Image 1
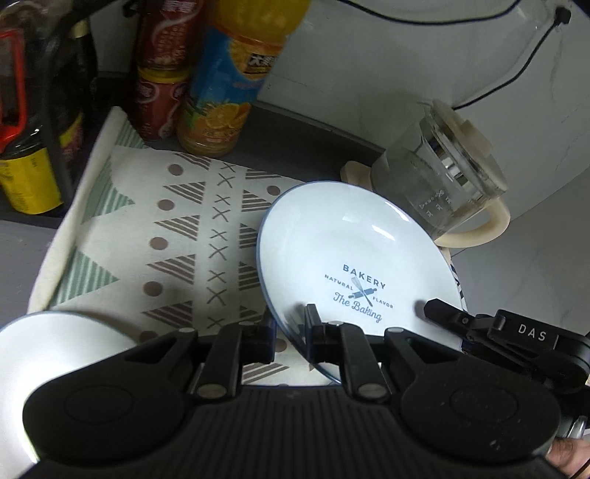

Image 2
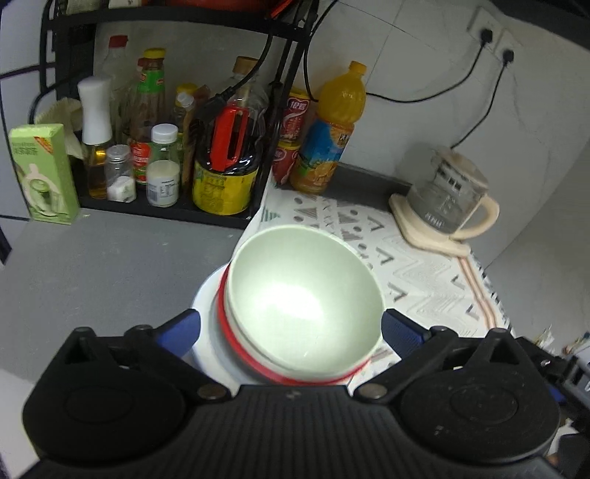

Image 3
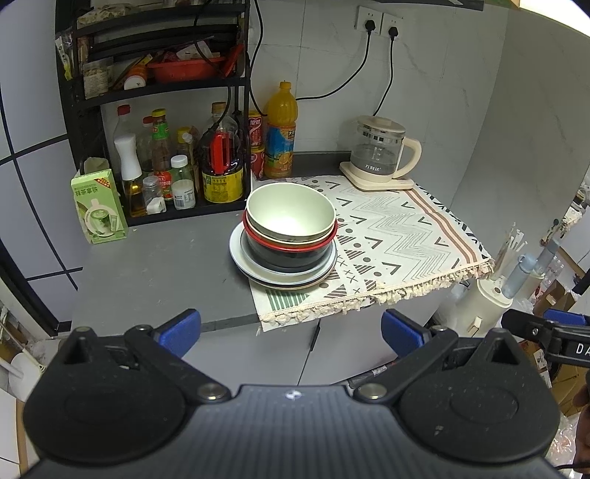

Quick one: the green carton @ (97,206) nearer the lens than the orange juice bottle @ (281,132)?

yep

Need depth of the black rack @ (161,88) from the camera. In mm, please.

Depth: 441 millimetres.

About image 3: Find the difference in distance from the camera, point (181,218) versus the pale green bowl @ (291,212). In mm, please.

107 millimetres behind.

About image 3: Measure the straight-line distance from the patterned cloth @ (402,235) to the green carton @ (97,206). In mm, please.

Estimated: 710 millimetres.

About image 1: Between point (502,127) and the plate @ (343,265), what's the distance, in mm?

It's about 490 millimetres.

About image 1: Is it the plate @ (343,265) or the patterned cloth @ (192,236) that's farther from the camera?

It would be the patterned cloth.

